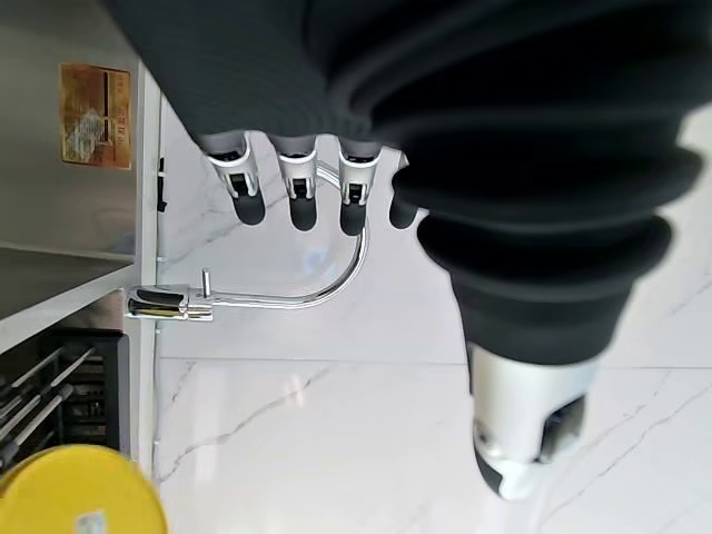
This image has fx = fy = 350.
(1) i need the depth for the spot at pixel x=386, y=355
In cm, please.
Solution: 69.9 cm
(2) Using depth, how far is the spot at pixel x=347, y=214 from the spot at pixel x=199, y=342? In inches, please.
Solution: 20.7 in
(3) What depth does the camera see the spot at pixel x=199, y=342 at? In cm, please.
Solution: 60.3 cm
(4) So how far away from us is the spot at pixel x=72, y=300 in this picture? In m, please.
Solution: 0.307 m
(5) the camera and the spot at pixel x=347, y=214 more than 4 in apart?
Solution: Yep
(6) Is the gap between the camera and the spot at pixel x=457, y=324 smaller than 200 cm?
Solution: Yep
